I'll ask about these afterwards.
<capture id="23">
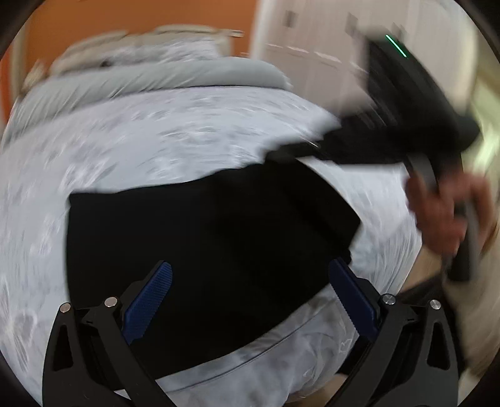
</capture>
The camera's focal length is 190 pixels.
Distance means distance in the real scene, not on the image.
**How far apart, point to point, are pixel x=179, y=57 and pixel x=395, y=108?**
55.3 inches.

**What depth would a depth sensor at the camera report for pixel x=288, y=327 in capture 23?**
6.4 inches.

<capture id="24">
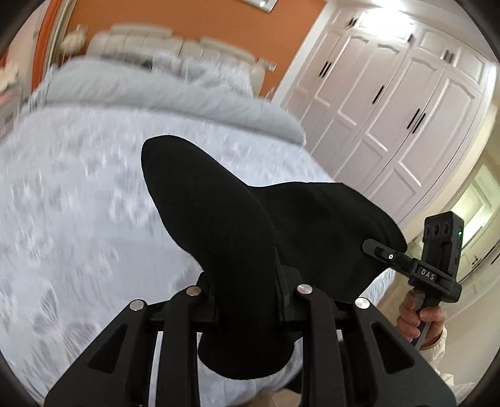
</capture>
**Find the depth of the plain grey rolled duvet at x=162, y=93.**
31.2 inches.

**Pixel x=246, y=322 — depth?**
2.9 inches.

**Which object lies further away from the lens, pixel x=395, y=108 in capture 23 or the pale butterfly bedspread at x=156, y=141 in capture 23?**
The pale butterfly bedspread at x=156, y=141 in capture 23.

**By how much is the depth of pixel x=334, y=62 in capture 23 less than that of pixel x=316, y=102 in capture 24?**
26.6 inches.

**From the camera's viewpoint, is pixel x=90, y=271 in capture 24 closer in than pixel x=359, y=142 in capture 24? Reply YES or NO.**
YES.

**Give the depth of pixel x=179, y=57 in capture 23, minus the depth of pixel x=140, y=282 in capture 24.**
26.4 inches.

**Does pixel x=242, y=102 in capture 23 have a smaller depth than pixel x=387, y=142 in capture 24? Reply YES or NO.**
YES.

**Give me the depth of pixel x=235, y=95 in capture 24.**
44.7 inches.

